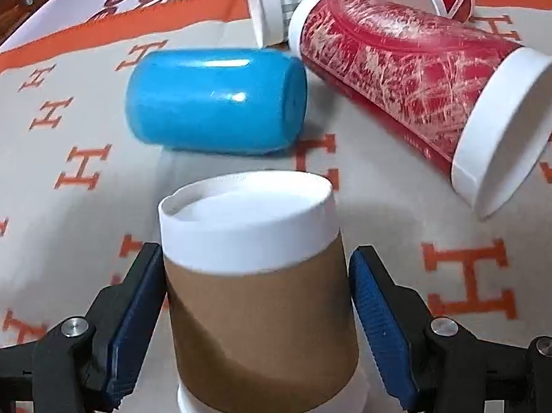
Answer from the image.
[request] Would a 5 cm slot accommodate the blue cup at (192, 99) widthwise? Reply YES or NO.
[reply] NO.
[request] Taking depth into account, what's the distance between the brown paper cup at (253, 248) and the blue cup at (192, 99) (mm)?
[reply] About 150 mm.
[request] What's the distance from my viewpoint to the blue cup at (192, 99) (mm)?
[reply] About 227 mm.
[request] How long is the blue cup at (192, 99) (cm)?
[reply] About 11.9 cm.
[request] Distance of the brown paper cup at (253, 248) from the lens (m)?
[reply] About 0.095 m.
